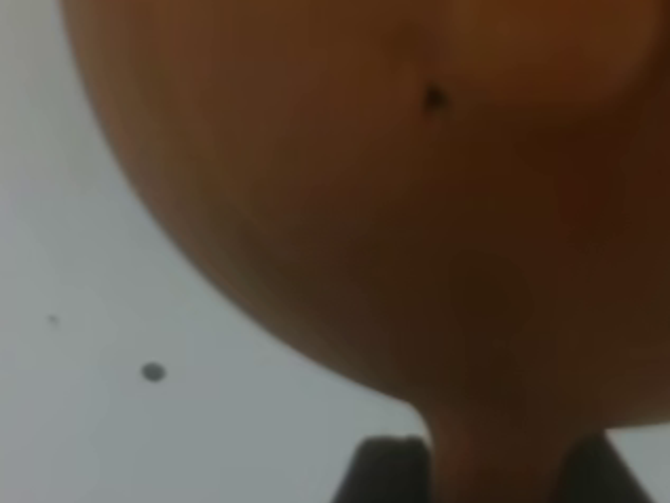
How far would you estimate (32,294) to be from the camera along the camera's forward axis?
0.602ft

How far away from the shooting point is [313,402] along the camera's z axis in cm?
17.8

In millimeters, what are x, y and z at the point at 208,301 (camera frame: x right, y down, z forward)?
(-17, 7, 177)

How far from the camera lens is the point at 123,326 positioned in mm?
182

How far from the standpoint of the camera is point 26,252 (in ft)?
0.595

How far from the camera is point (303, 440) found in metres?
0.181

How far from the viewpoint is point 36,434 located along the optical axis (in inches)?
7.51

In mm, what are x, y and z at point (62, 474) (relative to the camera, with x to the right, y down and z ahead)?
(-39, 32, 192)

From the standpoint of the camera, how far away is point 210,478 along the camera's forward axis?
0.611ft

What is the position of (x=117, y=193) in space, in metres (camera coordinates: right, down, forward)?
(-0.029, -0.008, 0.175)

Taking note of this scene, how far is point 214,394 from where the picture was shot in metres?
0.182

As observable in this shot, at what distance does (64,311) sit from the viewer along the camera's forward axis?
0.601 ft
